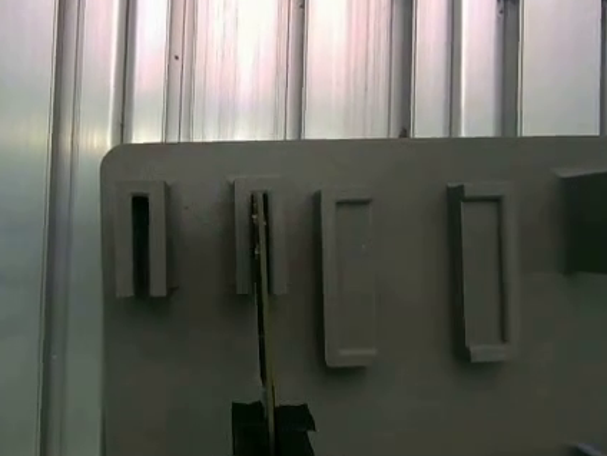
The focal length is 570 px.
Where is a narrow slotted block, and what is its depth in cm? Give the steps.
Pixel: (484, 224)
Opposite edges: (481, 184), (490, 360)
Size in the image = √((490 - 481)² + (360 - 184)²) = 176 px
Physical size ≈ 5.8 cm
Depth = focal length × physical size / size in the image = 570 × 5.8 / 176 = 18.8 cm
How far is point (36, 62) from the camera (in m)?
0.203
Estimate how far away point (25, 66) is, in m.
0.203
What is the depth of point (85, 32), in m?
0.204
